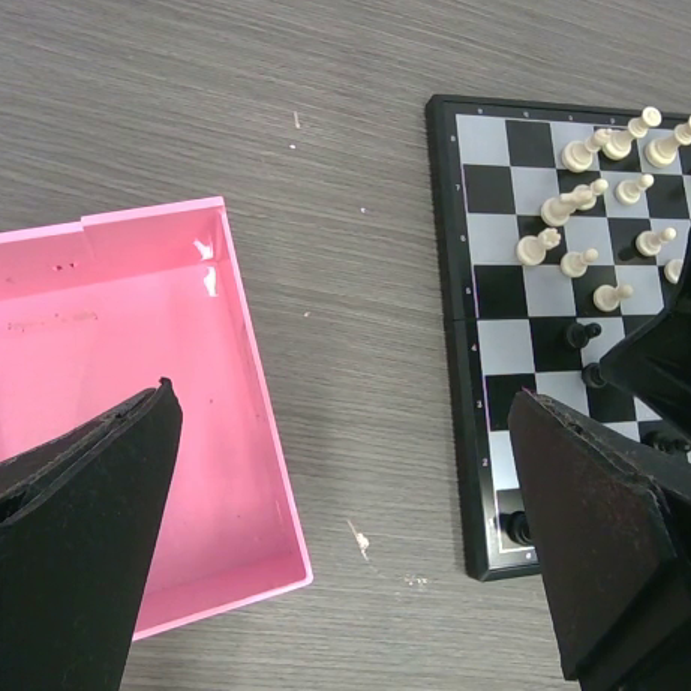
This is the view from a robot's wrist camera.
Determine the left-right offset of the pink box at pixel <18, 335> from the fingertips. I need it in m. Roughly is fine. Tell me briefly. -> That's 0.17 metres left.
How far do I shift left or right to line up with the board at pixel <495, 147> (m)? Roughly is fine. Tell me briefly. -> Should be 0.09 metres right.
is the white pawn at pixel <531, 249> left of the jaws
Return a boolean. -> False
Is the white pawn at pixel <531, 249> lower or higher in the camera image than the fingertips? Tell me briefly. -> In the camera image, the white pawn at pixel <531, 249> appears higher than the fingertips.
